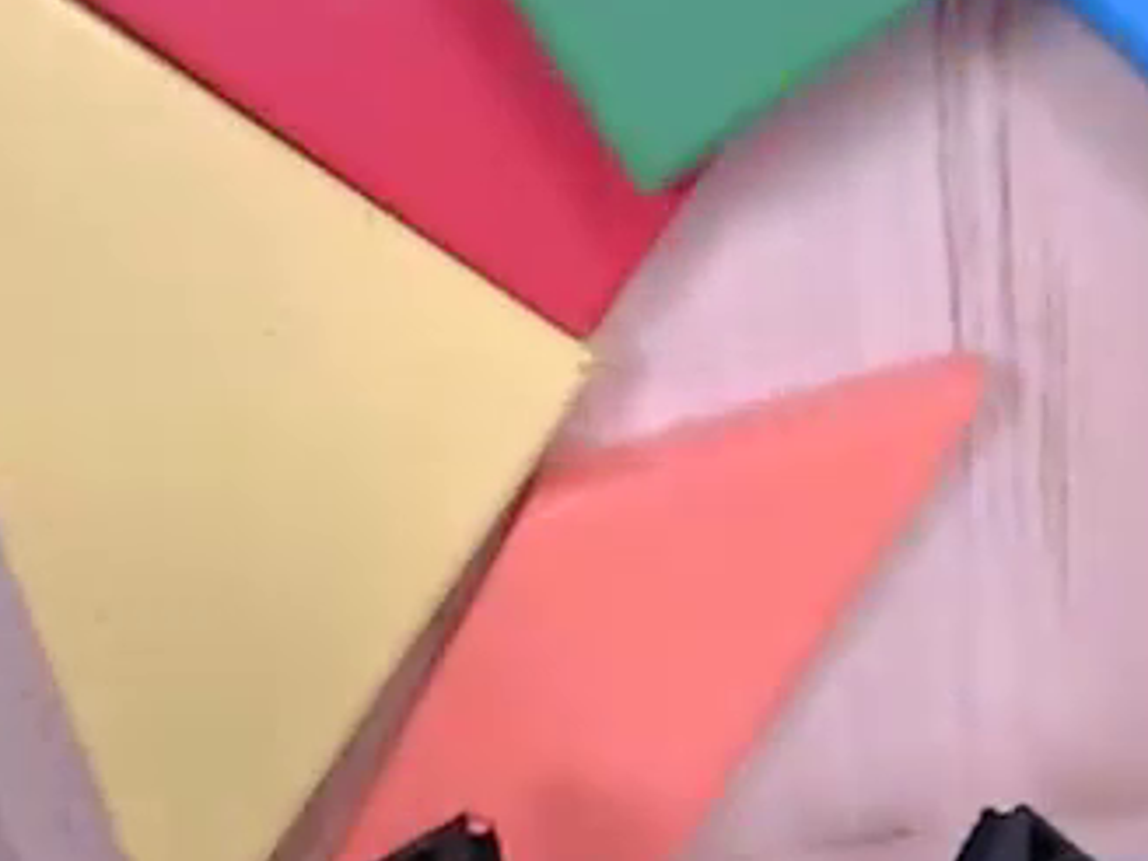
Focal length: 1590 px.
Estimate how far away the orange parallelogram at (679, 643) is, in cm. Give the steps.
Real size ≈ 2.7 cm
Opposite edges: (517, 529), (780, 714)
Apparent size = √((780 - 517)² + (714 - 529)²) = 322 px
Depth = focal length · real size / apparent size = 1590 · 2.7 / 322 = 13.3 cm
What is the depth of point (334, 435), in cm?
12.0
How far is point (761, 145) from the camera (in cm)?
11.5
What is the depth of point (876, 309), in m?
0.120
